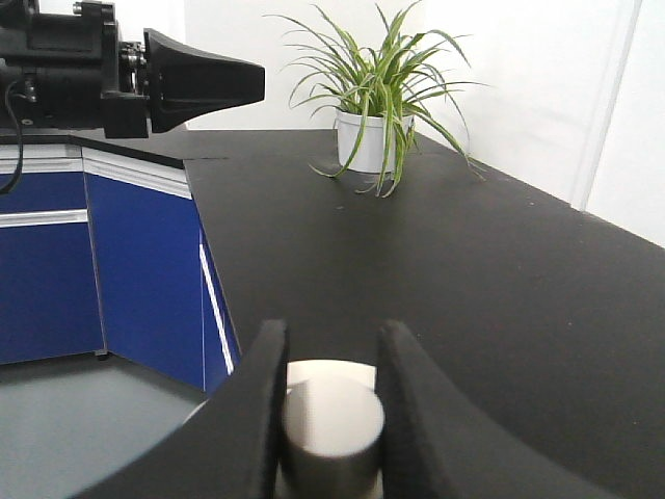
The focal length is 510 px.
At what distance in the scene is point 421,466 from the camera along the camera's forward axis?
2.76 inches

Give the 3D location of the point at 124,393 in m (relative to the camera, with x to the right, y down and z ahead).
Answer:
(-0.644, 0.507, 1.608)

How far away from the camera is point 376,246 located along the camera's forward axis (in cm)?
80.2

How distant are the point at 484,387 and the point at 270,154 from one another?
2.834ft

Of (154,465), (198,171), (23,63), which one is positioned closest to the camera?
(154,465)

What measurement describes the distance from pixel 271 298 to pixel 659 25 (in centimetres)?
78.3

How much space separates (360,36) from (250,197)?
0.723 metres

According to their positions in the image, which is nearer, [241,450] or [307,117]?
[241,450]

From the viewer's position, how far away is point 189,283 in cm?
132.8

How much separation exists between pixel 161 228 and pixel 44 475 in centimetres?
69.8

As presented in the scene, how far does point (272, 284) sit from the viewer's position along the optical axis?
26.48 inches

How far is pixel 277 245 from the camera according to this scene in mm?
781

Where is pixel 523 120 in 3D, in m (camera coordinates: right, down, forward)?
(0.438, -0.253, 1.173)

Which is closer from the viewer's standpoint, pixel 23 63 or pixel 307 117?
pixel 23 63

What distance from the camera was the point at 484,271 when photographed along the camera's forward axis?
0.753m

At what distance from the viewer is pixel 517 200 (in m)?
1.059

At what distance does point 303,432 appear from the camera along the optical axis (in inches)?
3.55

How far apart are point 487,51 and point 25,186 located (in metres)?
1.216

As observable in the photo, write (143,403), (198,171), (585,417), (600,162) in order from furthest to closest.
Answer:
(143,403) > (198,171) > (600,162) > (585,417)

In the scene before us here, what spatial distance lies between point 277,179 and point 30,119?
812mm

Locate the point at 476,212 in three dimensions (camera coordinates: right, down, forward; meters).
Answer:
(0.275, -0.035, 0.972)

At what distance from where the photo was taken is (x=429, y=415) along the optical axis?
3.07 inches

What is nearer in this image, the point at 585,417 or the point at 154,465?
the point at 154,465
